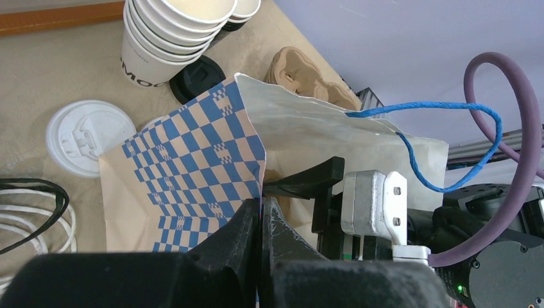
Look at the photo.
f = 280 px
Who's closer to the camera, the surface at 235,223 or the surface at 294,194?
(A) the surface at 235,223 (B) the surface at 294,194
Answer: A
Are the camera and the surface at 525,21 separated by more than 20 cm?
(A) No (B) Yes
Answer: B
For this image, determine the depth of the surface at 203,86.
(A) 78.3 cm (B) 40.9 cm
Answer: B
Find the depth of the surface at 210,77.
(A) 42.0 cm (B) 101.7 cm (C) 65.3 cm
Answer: A
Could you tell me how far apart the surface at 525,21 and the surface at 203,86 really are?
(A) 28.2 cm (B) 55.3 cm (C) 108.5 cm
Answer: B
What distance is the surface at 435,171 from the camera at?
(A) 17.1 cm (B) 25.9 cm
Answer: B
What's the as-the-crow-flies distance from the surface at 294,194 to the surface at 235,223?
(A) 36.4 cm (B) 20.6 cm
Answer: B
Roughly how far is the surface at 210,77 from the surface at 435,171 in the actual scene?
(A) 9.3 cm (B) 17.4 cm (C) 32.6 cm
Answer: C
